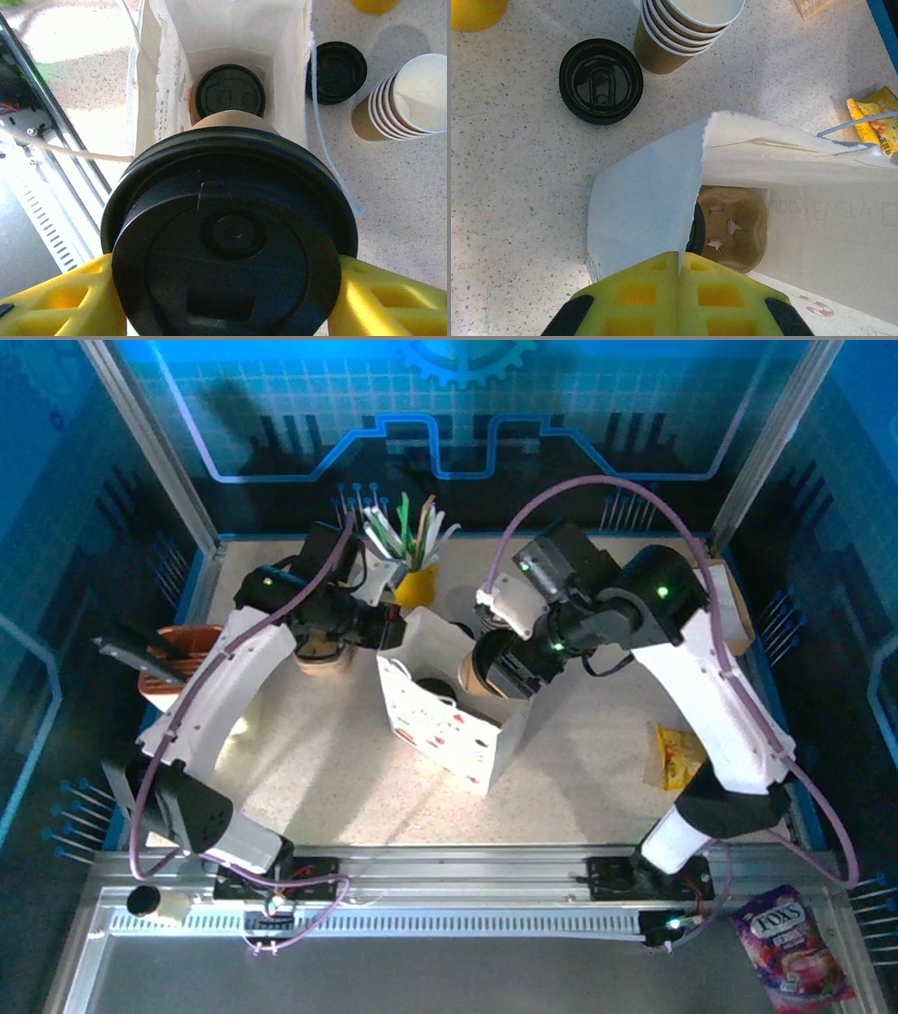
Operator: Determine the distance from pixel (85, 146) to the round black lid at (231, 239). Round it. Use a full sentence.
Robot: The vector from pixel (85, 146) to the round black lid at (231, 239) has a length of 44 cm.
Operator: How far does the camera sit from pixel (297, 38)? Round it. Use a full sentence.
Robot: From the viewpoint of this photo, pixel (297, 38) is 21 cm away.
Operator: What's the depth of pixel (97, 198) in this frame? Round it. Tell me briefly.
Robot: The depth at pixel (97, 198) is 44 cm.
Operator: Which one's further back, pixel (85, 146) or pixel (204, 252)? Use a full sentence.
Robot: Of pixel (85, 146) and pixel (204, 252), the more remote from the camera is pixel (85, 146).
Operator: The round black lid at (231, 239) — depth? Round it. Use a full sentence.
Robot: Looking through the camera, the round black lid at (231, 239) is about 8 cm away.
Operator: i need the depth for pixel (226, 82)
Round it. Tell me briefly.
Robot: The range from the camera to pixel (226, 82) is 34 cm.
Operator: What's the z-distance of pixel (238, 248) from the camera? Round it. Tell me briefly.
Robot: The distance between the lens and pixel (238, 248) is 8 cm.
